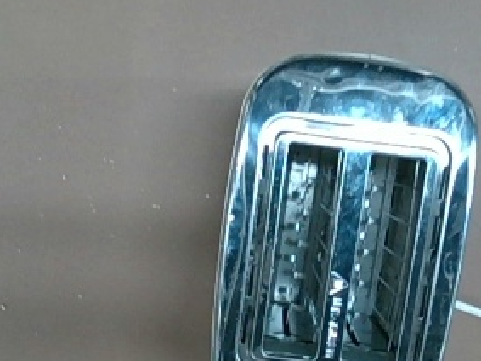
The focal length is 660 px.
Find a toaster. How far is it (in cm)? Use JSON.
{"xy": [344, 264], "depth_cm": 41.7}
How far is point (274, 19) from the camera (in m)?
0.566
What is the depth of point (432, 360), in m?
0.429
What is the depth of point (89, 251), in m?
0.598
